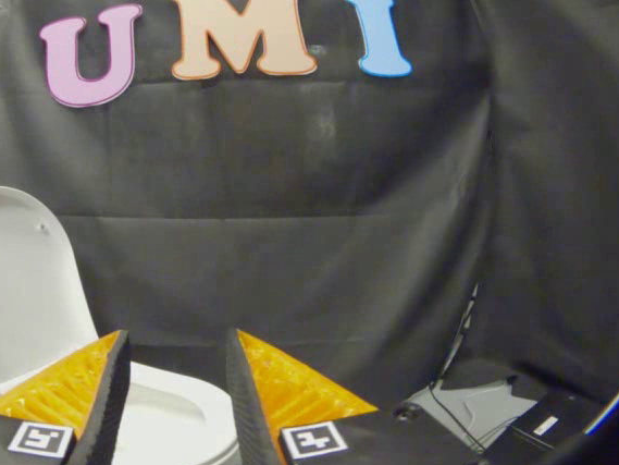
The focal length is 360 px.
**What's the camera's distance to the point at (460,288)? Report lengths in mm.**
989 mm.

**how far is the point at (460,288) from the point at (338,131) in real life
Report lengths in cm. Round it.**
62 cm.

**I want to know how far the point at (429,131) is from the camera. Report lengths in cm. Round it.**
89 cm.

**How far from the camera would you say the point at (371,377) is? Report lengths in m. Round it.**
0.96 m.

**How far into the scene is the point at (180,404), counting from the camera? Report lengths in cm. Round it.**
50 cm.

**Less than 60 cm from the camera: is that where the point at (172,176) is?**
No.

